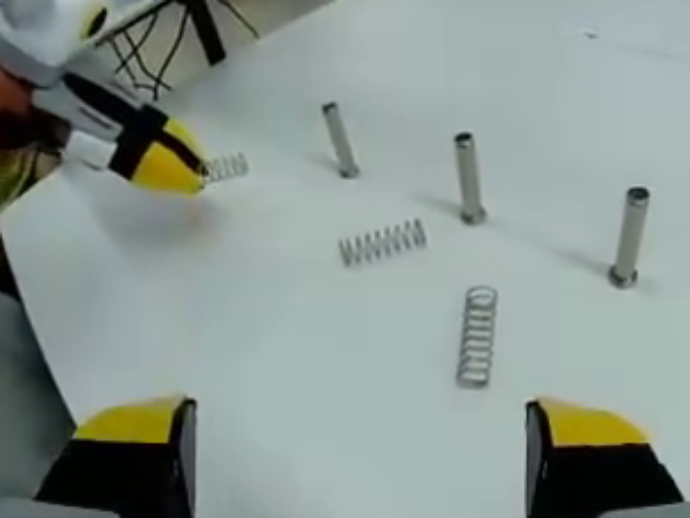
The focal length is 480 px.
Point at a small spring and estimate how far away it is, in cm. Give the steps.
Position in the image: (384, 244)
Opposite edges: (340, 254), (424, 231)
Size in the image = √((424 - 340)² + (254 - 231)²) = 87 px
Actual size ≈ 5.3 cm
Depth = focal length · actual size / size in the image = 480 · 5.3 / 87 = 29.2 cm
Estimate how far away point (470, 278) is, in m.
0.256
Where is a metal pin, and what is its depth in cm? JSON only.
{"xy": [636, 201], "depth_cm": 19.2}
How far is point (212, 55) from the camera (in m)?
0.794
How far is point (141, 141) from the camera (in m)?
0.292
